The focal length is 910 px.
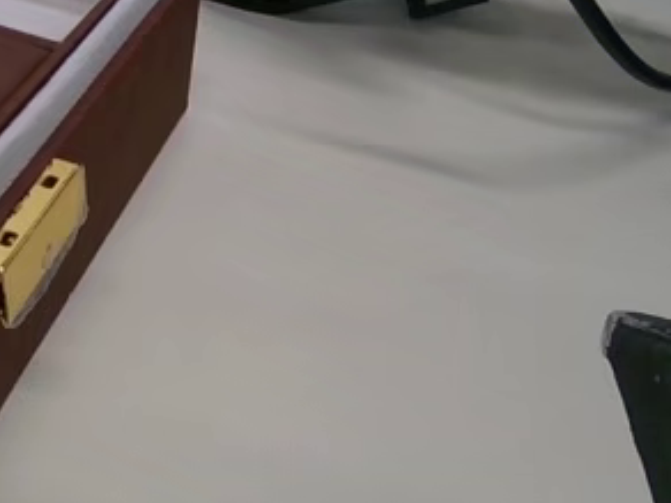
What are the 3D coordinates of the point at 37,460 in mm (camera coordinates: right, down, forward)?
(-61, 43, 182)

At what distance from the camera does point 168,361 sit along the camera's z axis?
0.207m

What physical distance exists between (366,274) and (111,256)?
66 mm

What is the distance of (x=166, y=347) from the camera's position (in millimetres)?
210

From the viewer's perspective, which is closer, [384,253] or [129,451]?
[129,451]

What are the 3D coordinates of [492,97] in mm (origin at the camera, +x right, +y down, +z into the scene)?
(51, -51, 308)

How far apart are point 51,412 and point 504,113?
17.9 cm

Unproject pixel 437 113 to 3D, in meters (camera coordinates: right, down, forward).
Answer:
(0.032, -0.044, 0.296)

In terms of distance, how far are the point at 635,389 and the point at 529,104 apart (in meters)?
0.219

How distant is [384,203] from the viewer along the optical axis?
262 mm

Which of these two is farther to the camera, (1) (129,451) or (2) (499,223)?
(2) (499,223)

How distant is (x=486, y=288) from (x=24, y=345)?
0.120 m

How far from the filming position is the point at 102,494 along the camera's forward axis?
0.589ft

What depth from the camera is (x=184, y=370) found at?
0.207 meters

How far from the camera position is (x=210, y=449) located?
0.633ft

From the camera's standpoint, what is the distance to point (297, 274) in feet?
0.775

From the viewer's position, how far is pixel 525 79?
31.9 cm

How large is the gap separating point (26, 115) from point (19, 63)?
0.059 feet

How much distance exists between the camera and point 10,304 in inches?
6.33

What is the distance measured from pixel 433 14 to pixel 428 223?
10.2 centimetres
